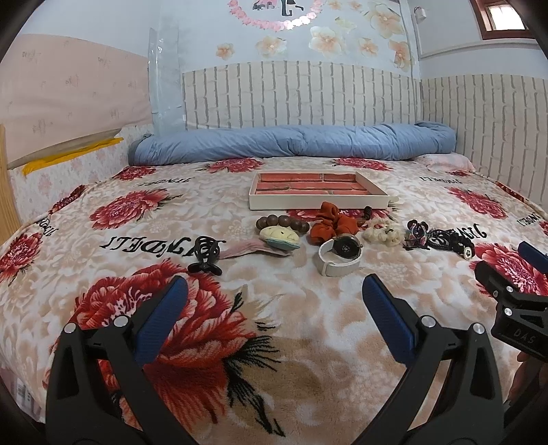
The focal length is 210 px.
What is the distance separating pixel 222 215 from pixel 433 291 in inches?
16.19

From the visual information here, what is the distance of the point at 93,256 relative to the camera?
292 mm

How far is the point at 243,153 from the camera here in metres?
1.01

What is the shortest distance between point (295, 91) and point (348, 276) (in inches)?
53.37

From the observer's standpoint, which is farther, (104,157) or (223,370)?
(104,157)

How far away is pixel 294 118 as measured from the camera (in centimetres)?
133.5

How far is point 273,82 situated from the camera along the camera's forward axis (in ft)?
4.00

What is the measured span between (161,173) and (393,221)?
37.33 inches

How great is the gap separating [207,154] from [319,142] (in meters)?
0.56

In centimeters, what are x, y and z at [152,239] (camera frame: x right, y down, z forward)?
(-23.3, 4.0, 35.7)

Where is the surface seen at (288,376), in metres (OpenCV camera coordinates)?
(0.013, 0.133, 0.141)

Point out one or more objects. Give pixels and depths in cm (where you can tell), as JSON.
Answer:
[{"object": "white-strapped watch", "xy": [339, 255], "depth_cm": 31.3}, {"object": "tray", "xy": [319, 202]}, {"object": "wooden bead bracelet", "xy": [283, 224]}, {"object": "floral blanket", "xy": [291, 308], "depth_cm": 21.8}]

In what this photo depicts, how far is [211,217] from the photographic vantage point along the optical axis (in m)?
0.43

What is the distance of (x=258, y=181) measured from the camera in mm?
651

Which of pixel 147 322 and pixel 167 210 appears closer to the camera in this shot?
pixel 147 322

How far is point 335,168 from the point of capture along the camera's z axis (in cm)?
80.2

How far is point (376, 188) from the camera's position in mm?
509

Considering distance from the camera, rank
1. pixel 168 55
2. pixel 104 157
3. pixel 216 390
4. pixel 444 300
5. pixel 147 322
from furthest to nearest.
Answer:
pixel 168 55, pixel 104 157, pixel 444 300, pixel 216 390, pixel 147 322
